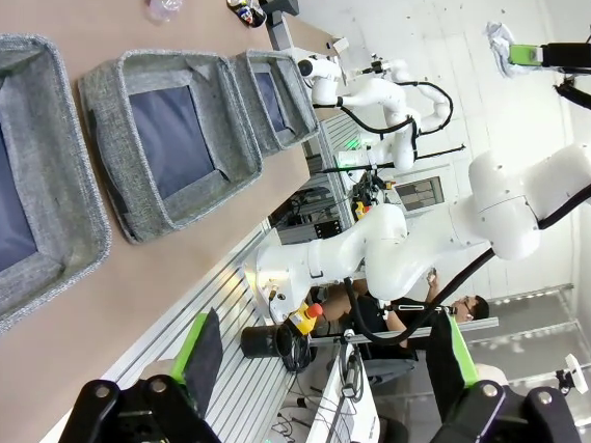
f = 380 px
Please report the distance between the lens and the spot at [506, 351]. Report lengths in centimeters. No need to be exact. Roughly 326 cm from the viewpoint.
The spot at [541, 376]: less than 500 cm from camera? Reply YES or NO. YES
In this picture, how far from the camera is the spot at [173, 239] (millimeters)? Estimated at 523 mm.
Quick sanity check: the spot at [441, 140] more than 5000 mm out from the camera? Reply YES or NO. NO
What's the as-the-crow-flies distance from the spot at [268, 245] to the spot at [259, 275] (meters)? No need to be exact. Approximately 0.11 m.
